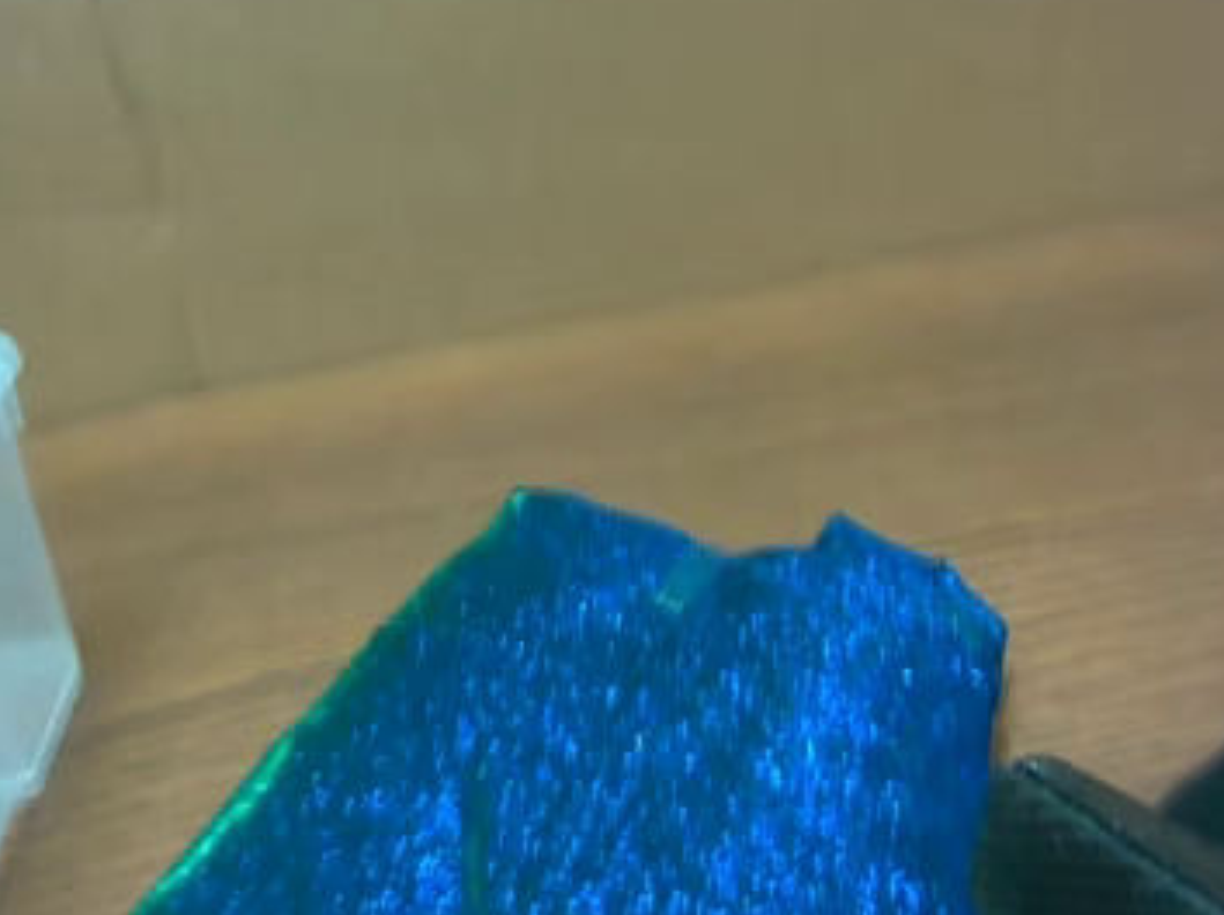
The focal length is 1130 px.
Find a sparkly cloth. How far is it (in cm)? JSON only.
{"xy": [612, 809], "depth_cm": 28.7}
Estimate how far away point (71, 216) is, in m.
0.605
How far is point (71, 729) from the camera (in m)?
0.413
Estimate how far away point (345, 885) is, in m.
0.279
